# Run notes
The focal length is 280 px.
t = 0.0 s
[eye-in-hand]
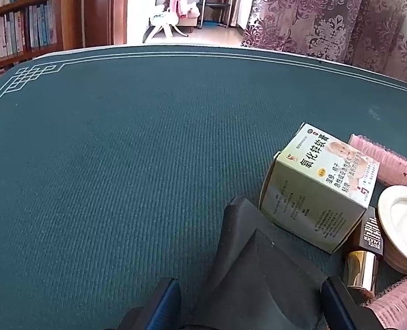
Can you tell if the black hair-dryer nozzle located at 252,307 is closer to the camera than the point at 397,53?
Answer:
Yes
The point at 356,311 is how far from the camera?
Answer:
0.069 m
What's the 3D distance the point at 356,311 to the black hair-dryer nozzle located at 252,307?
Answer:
0.035 m
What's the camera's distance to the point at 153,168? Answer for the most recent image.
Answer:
0.181 m
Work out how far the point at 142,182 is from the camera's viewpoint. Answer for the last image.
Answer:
0.171 m
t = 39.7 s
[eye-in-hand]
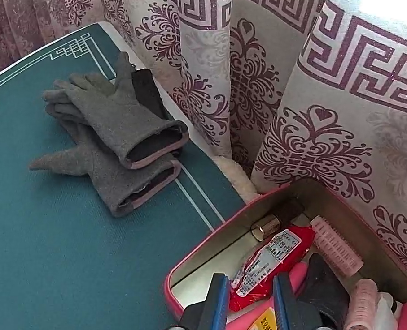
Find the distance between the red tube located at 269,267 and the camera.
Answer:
0.221 m
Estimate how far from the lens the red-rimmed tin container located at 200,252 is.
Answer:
0.206 m
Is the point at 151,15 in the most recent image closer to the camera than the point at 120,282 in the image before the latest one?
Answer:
No
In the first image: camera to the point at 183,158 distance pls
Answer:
0.189 m
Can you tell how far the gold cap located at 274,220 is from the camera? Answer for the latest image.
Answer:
0.265 m
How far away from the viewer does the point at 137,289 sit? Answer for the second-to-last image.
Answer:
0.120 m
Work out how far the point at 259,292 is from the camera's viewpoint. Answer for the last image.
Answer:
0.212 m
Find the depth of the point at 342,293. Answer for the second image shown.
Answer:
0.197 m
